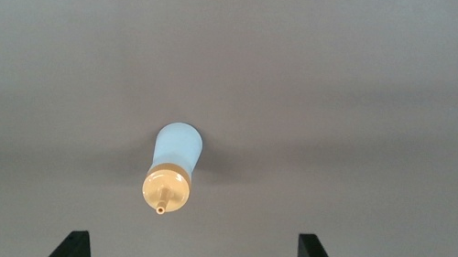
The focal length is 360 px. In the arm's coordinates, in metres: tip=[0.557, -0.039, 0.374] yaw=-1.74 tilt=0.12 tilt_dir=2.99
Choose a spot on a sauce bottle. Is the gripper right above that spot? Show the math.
Sauce bottle: pixel (172, 169)
Going straight down, the gripper lands at: (209, 93)
Offset right in the image ≈ -0.040 m
Offset up in the image ≈ -0.058 m
Image right, in the arm's axes = (cos(yaw), sin(yaw)) = (cos(-1.74), sin(-1.74)) = (-0.168, -0.986)
Image up, in the arm's axes = (-sin(yaw), cos(yaw)) = (0.986, -0.168)
Move = offset right × image right + offset up × image up = -0.040 × (-0.168, -0.986) + (-0.058) × (0.986, -0.168) = (-0.050, 0.049) m
New position = tip + move = (0.557, -0.039) + (-0.050, 0.049) = (0.507, 0.010) m
Length of the move = √((-0.050)² + 0.049²) = 0.070 m
Lined up (within 0.02 m)? 0.070 ≥ 0.02, so no
